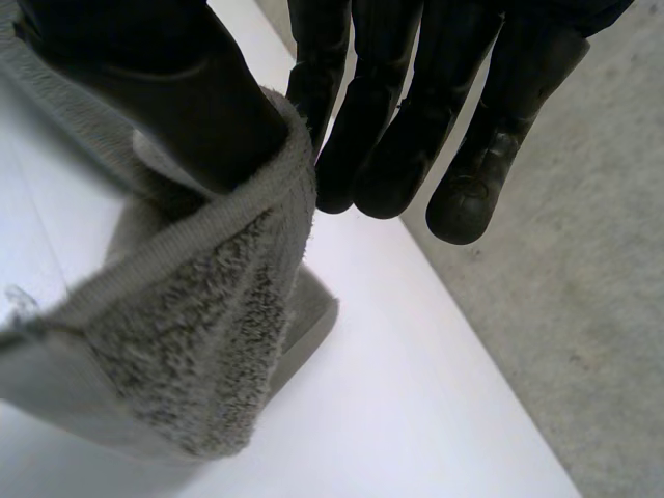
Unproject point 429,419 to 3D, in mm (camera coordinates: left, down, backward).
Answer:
(-110, 189, -443)

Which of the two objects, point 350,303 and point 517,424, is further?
point 517,424

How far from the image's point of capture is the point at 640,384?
1.786 ft

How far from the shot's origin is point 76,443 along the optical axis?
0.704 ft

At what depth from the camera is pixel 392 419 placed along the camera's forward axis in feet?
1.315

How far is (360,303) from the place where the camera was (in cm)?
48.4

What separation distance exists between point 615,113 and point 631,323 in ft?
0.913

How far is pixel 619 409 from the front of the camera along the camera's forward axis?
56.1 centimetres

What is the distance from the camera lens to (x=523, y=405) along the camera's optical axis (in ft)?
2.077

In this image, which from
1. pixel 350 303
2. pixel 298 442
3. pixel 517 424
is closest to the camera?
pixel 298 442

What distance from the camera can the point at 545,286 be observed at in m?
0.598

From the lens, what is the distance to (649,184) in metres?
0.516

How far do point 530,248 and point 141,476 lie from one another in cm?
56.6

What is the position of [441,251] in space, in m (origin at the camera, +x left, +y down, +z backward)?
(-0.188, 0.010, -0.681)

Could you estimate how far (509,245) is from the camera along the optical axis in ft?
2.033

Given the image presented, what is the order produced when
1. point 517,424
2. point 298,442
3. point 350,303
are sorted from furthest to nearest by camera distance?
point 517,424 > point 350,303 > point 298,442

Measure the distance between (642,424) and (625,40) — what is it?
1.658ft

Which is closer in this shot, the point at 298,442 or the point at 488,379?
the point at 298,442

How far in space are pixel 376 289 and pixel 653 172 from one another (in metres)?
0.381

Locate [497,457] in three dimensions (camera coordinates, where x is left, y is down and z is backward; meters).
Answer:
(-0.209, 0.261, -0.500)

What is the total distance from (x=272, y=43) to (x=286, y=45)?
0.137 ft

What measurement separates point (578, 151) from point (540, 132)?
2.27 inches

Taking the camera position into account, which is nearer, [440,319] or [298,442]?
[298,442]
